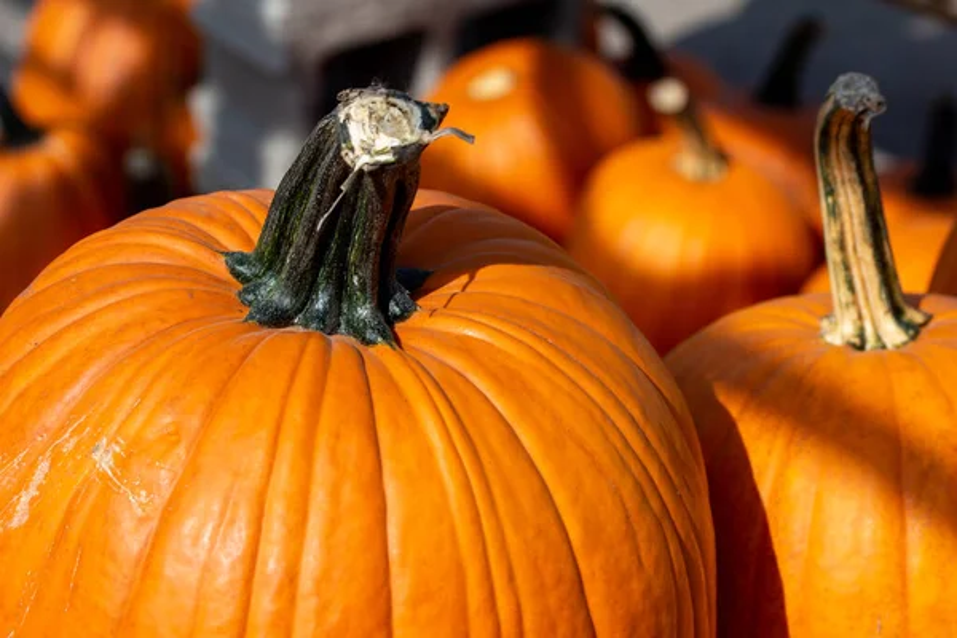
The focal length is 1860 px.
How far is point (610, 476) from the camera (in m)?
0.760
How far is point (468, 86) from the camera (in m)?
1.472
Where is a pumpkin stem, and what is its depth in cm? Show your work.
Pixel: (858, 227)
Edge pixels: (839, 77), (874, 348)
Size in pixels = √((874 - 839)² + (348 - 77)²) = 273 px
Real size ≈ 13.4 cm
Depth = focal length · real size / size in pixels = 1860 · 13.4 / 273 = 91.3 cm
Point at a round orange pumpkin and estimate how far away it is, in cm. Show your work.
Pixel: (686, 232)
Edge pixels: (587, 187), (804, 276)
Size in pixels = √((804 - 587)² + (276 - 187)²) = 235 px
Real size ≈ 16.3 cm
Depth = focal length · real size / size in pixels = 1860 · 16.3 / 235 = 129.0 cm
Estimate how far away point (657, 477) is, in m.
0.780
